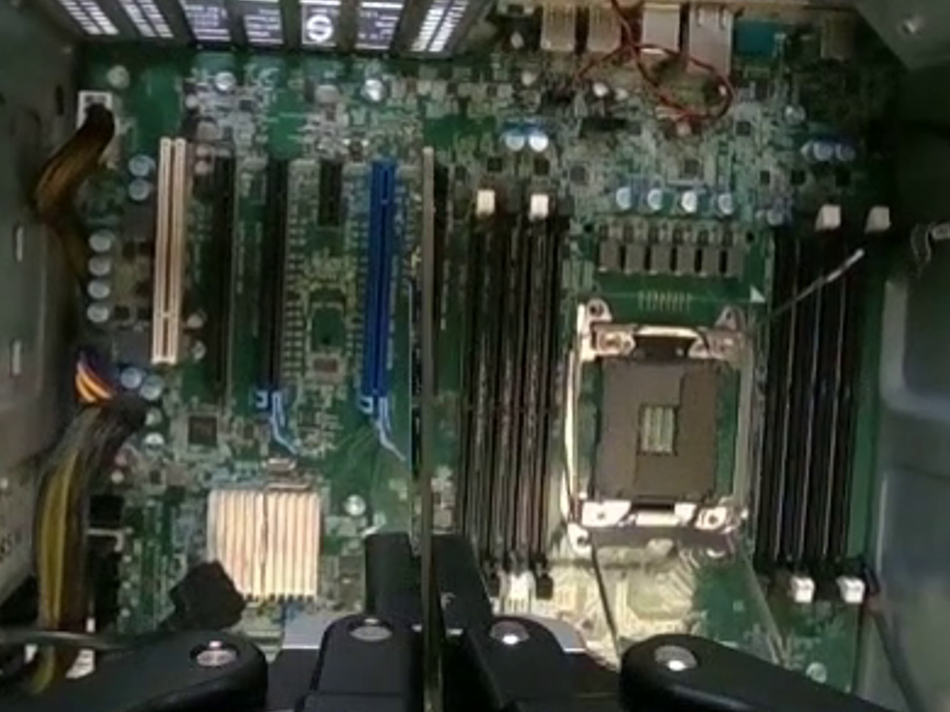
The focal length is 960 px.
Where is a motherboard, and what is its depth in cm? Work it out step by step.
Pixel: (498, 288)
Edges: (81, 309), (864, 353)
Size in the image = sqrt((864 - 81)^2 + (353 - 309)^2) = 784 px
Actual size ≈ 31.4 cm
Distance = focal length * actual size / size in the image = 960 * 31.4 / 784 = 38.4 cm
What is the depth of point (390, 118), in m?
0.380
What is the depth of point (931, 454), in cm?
35.7
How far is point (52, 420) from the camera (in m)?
0.367
